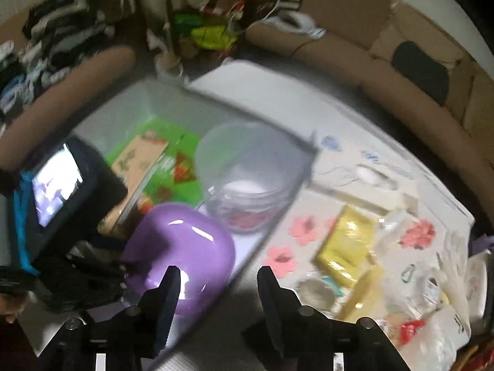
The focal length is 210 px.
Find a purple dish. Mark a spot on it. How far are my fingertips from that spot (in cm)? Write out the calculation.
Where the fingertips would meet: at (220, 273), depth ≈ 12.9 cm
Purple dish: at (174, 235), depth ≈ 27.7 cm
Ahead = object depth − fingertip depth = 27.7 − 12.9 = 14.8 cm
Right of the fingertips ≈ -5.9 cm
Down from the fingertips ≈ -1.0 cm
Total distance = √(ahead² + right² + down²) = √(14.8² + (-5.9)² + (-1.0)²) = 16.0 cm
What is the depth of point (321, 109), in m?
0.396
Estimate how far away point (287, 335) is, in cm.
6.8
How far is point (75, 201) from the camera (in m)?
0.097
